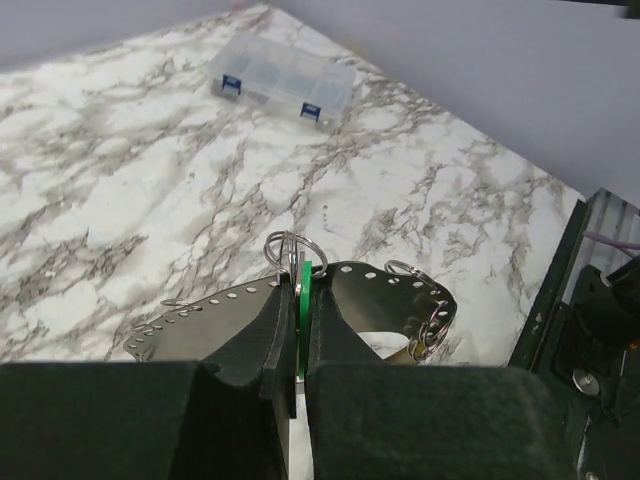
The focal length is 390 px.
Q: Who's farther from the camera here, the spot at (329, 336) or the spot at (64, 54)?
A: The spot at (64, 54).
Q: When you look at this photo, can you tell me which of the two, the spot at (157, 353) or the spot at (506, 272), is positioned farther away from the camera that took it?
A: The spot at (506, 272).
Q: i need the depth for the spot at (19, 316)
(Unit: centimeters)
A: 33.3 cm.
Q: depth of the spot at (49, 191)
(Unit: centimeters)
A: 41.4 cm.
